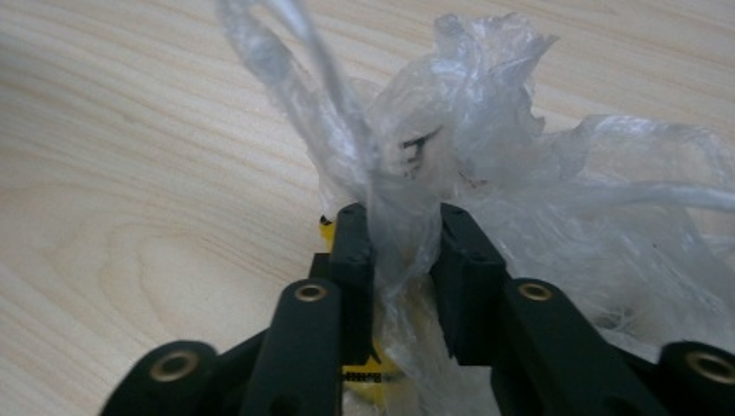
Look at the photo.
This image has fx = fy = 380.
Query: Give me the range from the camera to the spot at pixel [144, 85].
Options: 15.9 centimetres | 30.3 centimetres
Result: 15.9 centimetres
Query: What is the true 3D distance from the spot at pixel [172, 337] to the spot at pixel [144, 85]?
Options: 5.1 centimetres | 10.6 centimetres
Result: 10.6 centimetres
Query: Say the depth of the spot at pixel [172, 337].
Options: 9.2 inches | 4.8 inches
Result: 4.8 inches
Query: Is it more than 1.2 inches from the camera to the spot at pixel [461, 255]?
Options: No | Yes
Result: Yes
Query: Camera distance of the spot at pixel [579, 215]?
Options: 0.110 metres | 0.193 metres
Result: 0.110 metres
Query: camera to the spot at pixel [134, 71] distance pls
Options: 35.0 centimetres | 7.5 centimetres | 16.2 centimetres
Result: 16.2 centimetres
